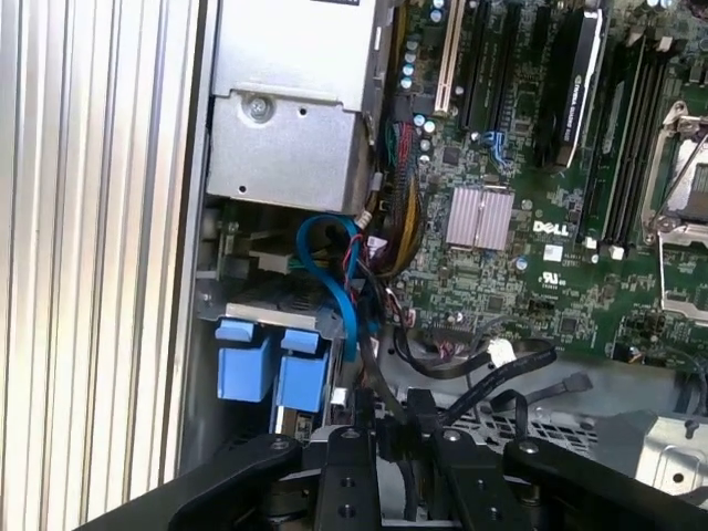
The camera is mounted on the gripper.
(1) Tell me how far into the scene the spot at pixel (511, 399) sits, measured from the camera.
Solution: 12.1 inches.
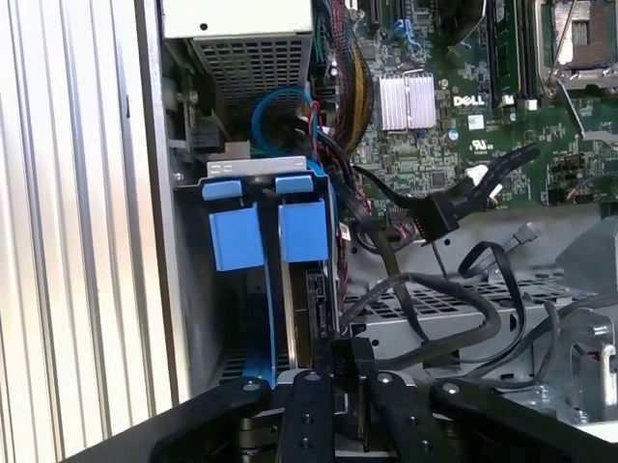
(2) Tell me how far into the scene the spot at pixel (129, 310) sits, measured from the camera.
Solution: 12.7 inches.
